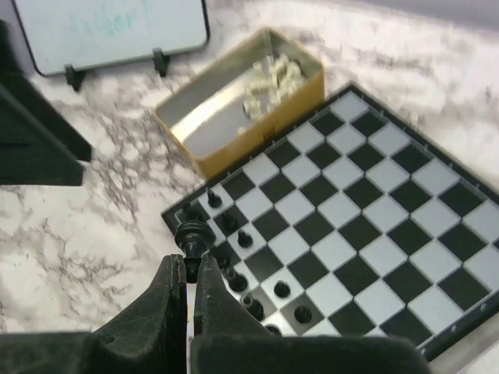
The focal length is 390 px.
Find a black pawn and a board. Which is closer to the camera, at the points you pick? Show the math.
Black pawn: pixel (215, 202), depth ≈ 44.0 cm
Board: pixel (398, 249), depth ≈ 36.8 cm
Depths: 36.8 < 44.0
Answer: board
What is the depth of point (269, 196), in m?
0.430
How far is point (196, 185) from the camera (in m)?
0.484
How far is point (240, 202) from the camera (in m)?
0.437
